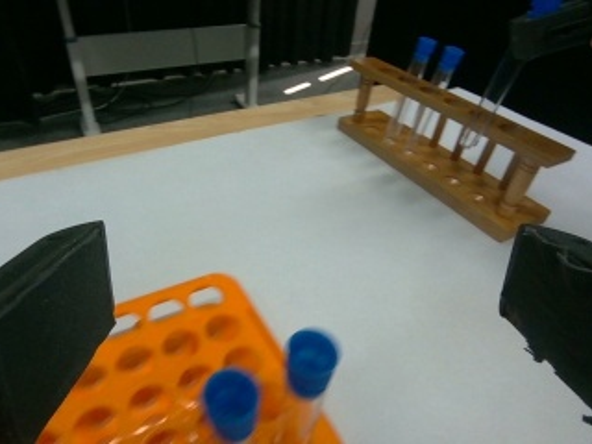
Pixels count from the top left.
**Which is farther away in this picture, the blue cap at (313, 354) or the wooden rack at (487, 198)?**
wooden rack

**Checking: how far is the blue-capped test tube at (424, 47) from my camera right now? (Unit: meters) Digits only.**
0.39

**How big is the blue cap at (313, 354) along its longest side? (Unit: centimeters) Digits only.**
2

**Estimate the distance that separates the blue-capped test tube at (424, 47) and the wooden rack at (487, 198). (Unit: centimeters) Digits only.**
16

